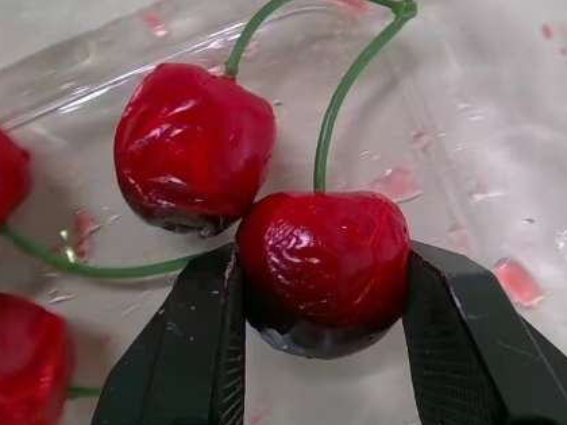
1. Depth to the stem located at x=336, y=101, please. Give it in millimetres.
112 mm.
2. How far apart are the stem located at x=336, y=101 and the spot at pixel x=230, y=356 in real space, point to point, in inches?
2.5 in.
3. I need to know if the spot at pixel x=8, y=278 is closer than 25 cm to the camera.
Yes.
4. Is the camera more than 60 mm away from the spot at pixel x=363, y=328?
Yes.
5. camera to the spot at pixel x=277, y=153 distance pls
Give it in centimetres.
11.1 cm.
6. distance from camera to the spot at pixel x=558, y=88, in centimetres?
11.1 cm.
